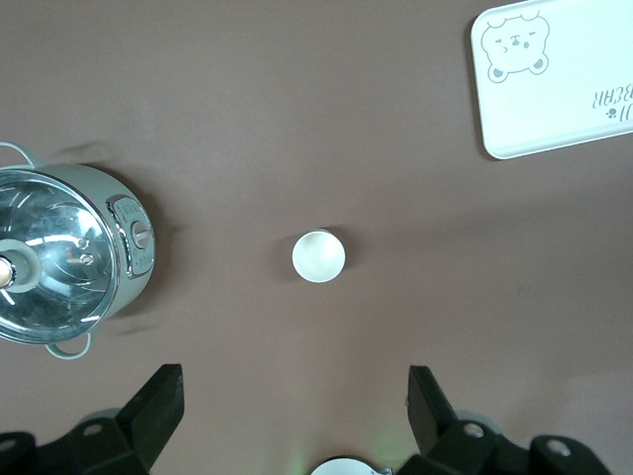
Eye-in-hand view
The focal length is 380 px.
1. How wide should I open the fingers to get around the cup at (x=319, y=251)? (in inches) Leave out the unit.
3.0
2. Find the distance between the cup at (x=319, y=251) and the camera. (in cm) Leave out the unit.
57.1
